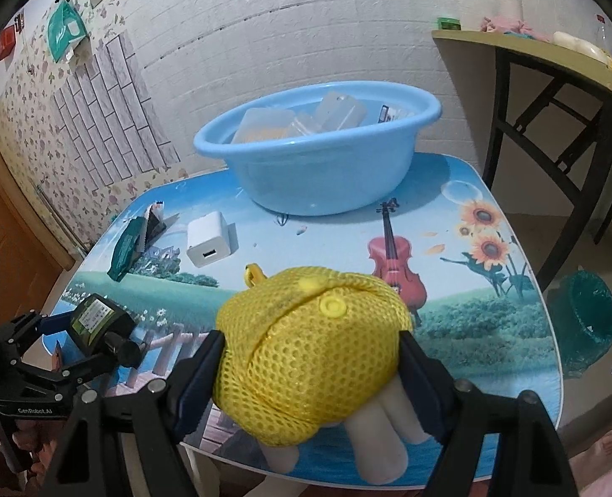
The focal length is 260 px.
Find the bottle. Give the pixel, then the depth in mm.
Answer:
(99, 321), 173 mm

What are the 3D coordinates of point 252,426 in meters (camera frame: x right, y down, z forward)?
(-0.019, 0.062, 0.073)

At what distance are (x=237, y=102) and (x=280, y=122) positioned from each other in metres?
0.549

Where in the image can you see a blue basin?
[313,157]

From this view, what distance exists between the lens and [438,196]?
23.9cm

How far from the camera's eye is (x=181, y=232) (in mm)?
286

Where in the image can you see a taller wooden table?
[565,56]

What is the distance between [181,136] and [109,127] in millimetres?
371

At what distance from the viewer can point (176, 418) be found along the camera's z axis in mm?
58

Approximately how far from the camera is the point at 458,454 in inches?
1.53

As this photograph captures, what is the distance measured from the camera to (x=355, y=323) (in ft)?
0.294

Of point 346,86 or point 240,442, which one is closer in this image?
point 240,442

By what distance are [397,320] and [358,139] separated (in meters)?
0.108

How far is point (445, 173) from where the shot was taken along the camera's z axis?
0.269 m

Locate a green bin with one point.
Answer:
[586, 321]

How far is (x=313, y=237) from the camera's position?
229 mm

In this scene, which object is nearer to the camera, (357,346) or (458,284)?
(357,346)

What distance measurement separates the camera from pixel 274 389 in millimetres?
78

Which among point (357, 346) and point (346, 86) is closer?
point (357, 346)

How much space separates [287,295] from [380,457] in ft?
0.247

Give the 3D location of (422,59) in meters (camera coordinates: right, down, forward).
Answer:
(0.315, -0.528, 0.514)

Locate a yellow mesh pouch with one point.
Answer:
(309, 354)
